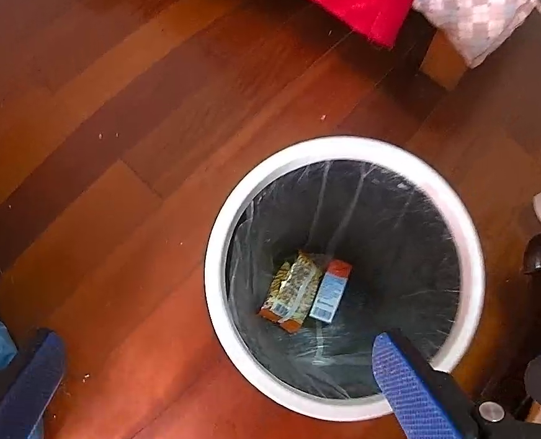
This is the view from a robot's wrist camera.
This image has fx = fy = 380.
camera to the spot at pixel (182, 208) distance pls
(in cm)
The depth is 60.6 centimetres.
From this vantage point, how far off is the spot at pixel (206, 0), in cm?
About 77.7 centimetres from the camera.
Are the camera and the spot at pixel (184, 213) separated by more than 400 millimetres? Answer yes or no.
yes
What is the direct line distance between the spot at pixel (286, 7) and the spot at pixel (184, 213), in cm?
I get 53.9 centimetres.
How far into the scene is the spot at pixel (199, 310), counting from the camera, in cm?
55.4 centimetres, roughly.
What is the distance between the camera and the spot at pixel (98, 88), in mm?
684 millimetres or so.
